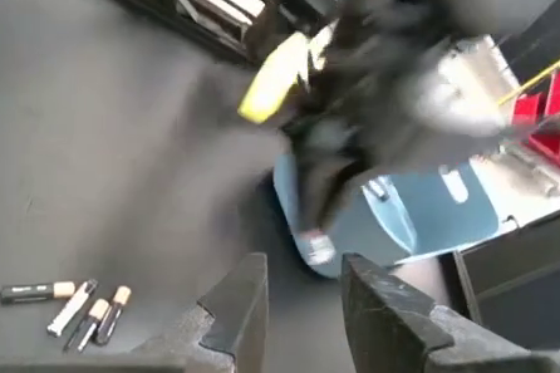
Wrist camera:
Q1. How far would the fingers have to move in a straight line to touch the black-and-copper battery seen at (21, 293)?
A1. around 231 mm

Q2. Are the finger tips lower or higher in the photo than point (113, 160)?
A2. lower

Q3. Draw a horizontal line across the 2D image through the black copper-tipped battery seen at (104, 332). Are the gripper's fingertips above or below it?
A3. above

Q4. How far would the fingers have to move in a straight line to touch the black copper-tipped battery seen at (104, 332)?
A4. around 221 mm

